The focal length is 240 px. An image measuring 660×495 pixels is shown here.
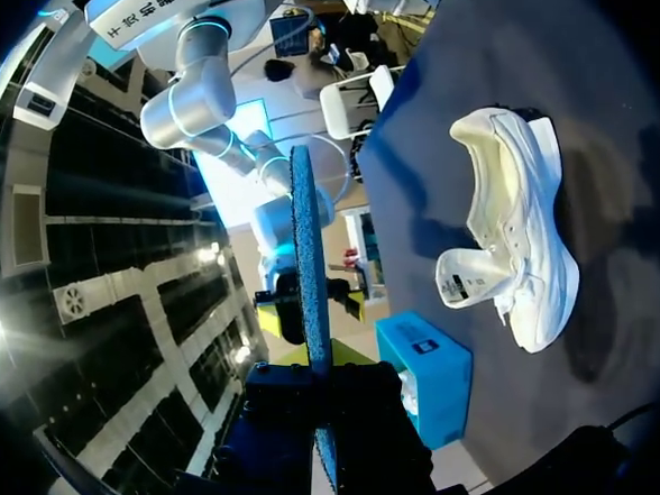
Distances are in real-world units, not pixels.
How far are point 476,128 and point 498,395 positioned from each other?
1.491 feet

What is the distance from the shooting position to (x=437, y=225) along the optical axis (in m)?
0.498

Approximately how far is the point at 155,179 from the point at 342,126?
217.35 inches

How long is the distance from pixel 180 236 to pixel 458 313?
6.348 metres

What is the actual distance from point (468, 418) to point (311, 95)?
228.9cm

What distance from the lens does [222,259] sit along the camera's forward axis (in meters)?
6.777

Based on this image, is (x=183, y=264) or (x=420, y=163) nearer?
(x=420, y=163)

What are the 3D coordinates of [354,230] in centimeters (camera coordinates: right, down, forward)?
(19.2, -13.4, 188.1)

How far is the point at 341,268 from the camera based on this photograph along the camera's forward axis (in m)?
2.106

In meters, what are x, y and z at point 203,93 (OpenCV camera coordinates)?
(-0.208, -0.257, 0.292)

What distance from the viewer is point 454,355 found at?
1.417 ft

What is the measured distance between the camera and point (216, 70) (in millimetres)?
300

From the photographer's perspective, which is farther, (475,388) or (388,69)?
(388,69)

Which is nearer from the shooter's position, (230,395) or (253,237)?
(253,237)

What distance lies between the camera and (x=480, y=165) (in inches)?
8.52

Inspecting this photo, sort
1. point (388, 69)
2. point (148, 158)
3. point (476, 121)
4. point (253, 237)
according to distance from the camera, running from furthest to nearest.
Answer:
point (148, 158) → point (253, 237) → point (388, 69) → point (476, 121)

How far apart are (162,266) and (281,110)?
4.453 metres

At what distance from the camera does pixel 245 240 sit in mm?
2360

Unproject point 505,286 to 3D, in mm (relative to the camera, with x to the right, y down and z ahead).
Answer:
(164, 36, 175)

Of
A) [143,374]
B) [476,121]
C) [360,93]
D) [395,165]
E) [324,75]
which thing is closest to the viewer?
[476,121]

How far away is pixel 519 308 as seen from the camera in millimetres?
195

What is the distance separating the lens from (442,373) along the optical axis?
15.81 inches

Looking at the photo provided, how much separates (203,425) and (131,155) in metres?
6.458
